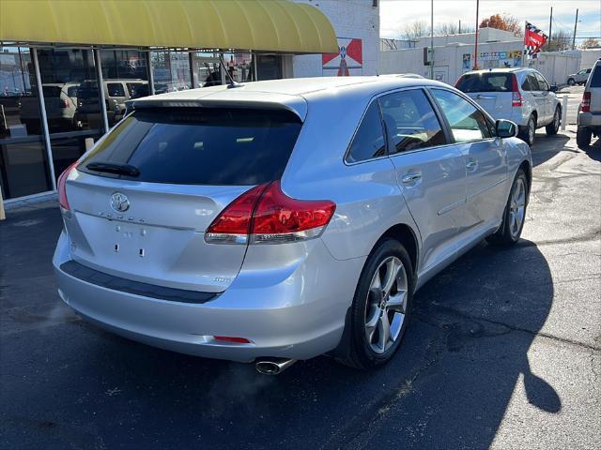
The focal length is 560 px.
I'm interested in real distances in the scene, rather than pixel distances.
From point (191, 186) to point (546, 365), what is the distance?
247 cm

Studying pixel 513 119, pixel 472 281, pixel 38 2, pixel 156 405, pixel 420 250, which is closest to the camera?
pixel 156 405

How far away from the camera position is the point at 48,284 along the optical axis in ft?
17.1

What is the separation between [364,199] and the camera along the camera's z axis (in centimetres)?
313

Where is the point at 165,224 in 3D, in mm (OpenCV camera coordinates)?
(-681, -2, 2816)

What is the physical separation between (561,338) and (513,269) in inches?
55.8

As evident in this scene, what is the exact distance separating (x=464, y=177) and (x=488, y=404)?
1888 millimetres

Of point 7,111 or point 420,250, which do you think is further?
point 7,111

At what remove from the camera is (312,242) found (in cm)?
277

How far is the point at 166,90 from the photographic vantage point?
456 inches

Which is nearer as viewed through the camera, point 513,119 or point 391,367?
point 391,367

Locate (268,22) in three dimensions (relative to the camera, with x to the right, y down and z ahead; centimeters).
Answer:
(-66, -416, 1141)

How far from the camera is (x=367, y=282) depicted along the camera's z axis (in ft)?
10.3

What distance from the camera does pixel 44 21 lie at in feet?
24.7

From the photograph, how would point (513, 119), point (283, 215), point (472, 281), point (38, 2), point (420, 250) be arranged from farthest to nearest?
point (513, 119), point (38, 2), point (472, 281), point (420, 250), point (283, 215)

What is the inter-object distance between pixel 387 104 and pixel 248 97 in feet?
3.41

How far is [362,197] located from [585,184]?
24.2ft

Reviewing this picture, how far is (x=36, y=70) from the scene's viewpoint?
29.0ft

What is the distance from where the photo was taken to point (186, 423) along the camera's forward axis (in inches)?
119

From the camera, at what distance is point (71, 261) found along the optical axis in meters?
3.38

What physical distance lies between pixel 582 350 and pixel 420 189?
1.52 m

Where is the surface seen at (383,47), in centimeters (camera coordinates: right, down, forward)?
(810, -1735, 5438)

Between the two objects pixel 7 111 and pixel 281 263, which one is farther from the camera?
pixel 7 111
